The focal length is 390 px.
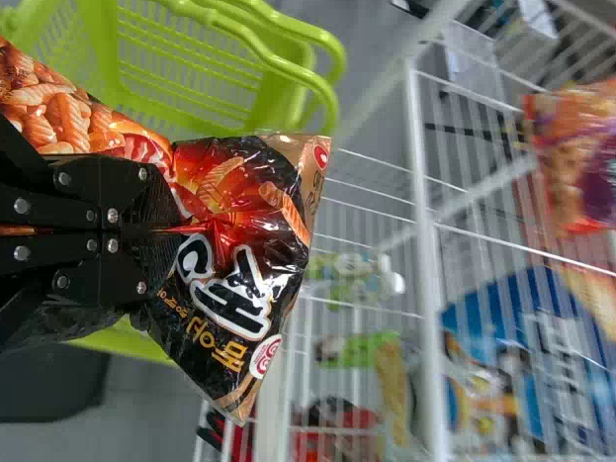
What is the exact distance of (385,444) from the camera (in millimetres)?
481

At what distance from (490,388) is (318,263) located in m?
0.464

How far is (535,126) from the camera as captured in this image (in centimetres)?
40.1

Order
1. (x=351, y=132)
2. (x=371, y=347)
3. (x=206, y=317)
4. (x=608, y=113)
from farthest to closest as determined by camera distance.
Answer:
(x=371, y=347) > (x=351, y=132) > (x=608, y=113) > (x=206, y=317)

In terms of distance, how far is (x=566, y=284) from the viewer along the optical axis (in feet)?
1.267

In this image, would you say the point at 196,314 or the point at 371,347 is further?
the point at 371,347

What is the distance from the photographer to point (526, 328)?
15.45 inches

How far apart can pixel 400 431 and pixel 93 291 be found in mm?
437

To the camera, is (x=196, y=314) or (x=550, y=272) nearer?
(x=196, y=314)

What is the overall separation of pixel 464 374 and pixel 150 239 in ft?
1.270

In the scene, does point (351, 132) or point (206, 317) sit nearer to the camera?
point (206, 317)

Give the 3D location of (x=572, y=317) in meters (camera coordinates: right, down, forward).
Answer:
(0.257, 0.084, 0.375)

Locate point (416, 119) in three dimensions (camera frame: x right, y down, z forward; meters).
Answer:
(0.095, -0.098, 0.340)

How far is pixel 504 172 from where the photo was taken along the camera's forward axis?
547 millimetres

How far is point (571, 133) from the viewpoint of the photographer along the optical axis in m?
0.367

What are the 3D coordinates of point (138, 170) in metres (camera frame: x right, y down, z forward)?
(-0.061, -0.022, 0.141)

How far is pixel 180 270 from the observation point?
0.167m

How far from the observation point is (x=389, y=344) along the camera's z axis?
0.530 m

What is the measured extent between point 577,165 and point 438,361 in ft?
0.801

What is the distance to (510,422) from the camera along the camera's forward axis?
1.259 feet

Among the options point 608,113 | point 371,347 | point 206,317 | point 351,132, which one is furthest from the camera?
point 371,347

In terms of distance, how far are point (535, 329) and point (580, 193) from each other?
141 mm

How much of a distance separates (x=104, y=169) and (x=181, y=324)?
70mm
